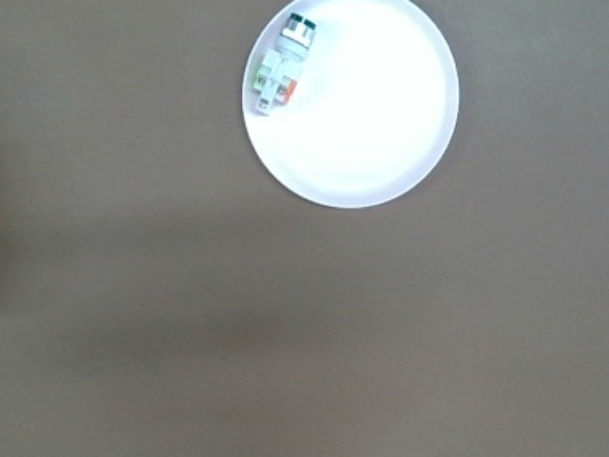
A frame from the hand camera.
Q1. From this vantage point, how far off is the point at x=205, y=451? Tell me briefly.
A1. The point at x=205, y=451 appears at a camera distance of 24.6 in.

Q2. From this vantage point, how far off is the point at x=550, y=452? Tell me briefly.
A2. The point at x=550, y=452 appears at a camera distance of 23.7 in.

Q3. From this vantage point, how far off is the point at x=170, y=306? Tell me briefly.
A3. The point at x=170, y=306 appears at a camera distance of 23.6 in.

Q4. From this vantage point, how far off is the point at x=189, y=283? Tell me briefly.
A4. The point at x=189, y=283 appears at a camera distance of 23.4 in.

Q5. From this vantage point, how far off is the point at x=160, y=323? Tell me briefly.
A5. The point at x=160, y=323 appears at a camera distance of 23.7 in.

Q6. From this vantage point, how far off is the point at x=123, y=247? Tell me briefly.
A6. The point at x=123, y=247 appears at a camera distance of 23.3 in.

